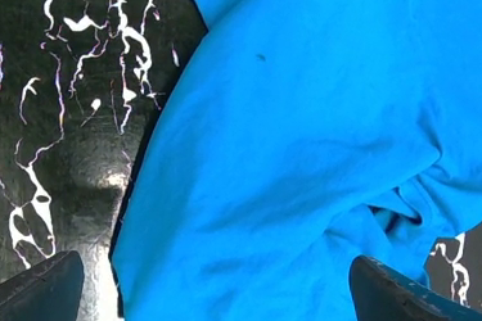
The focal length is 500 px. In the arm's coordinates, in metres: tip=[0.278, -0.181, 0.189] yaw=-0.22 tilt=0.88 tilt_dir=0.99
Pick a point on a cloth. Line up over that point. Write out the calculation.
Cloth: at (345, 120)
Going straight down, the gripper lands at: (108, 215)
Offset right in the image ≈ 0.151 m
Offset up in the image ≈ 0.064 m
Image right, in the arm's axes = (cos(yaw), sin(yaw)) = (cos(-0.22), sin(-0.22)) = (0.976, -0.218)
Image up, in the arm's axes = (-sin(yaw), cos(yaw)) = (0.218, 0.976)
Move = offset right · image right + offset up · image up = 0.151 · (0.976, -0.218) + 0.064 · (0.218, 0.976) = (0.161, 0.030) m
New position = tip + move = (0.278, -0.181) + (0.161, 0.030) = (0.439, -0.151) m
Length of the move = √(0.161² + 0.030²) = 0.164 m
Lined up to begin with (within 0.02 m)? 0.164 ≥ 0.02, so no
